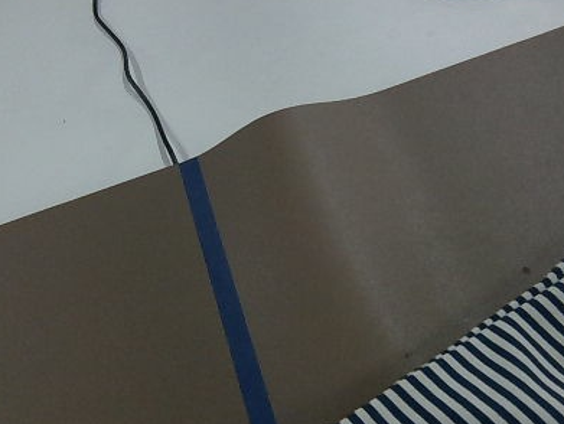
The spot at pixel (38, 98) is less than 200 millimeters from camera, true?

no

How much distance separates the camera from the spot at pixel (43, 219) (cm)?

33.0 centimeters

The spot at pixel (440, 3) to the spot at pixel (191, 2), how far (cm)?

20.1 centimeters

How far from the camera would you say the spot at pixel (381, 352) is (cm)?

26.4 centimeters

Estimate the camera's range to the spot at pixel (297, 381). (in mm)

263 millimeters

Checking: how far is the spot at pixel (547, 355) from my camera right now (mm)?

234 millimeters

